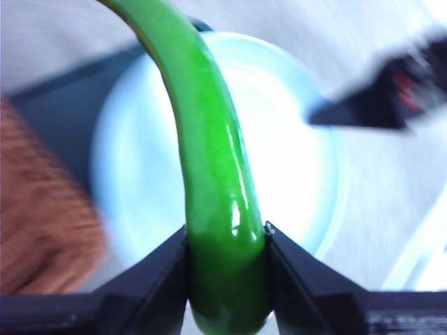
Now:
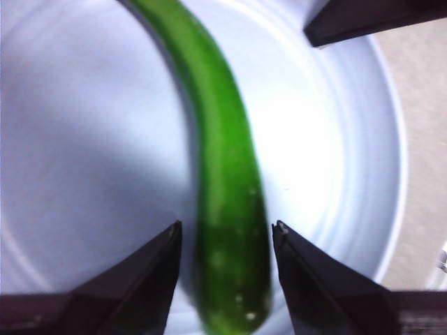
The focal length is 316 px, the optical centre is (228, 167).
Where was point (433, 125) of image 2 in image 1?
[376, 210]
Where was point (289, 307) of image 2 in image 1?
on the gripper
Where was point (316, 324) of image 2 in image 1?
on the gripper
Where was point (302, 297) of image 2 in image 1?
on the gripper
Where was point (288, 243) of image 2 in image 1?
on the gripper
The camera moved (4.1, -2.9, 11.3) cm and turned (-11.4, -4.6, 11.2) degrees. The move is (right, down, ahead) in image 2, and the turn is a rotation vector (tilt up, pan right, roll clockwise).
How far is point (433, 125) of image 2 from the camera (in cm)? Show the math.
Match in image 1: (376, 210)
Lens distortion: small
Corrected for the turn = (376, 210) rotated by (11.4, 4.6, -11.2) degrees = (408, 114)
Parallax in x = 408 - 433 = -25 px
Pixels from centre = 408 - 228 = 180 px
Depth = (focal length × move right - pixels from centre × move ahead) / parallax = (316 × 4.1 - 180 × 11.3) / (-25) = (1295.6 - 2034) / (-25) = -738.4 / (-25) = 29.5 cm
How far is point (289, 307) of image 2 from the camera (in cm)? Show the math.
Match in image 1: it moves with the camera, so can't triangulate
Depth ≈ 11.2 cm
